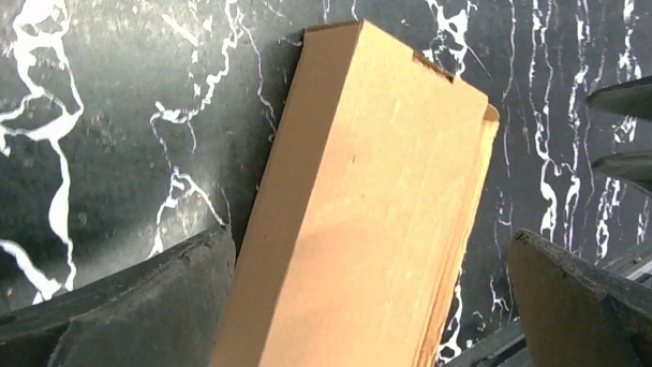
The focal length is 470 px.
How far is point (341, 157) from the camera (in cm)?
19.8
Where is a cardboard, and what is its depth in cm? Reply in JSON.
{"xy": [367, 200], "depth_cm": 21.0}
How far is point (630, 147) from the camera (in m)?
0.49
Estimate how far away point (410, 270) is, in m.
0.23
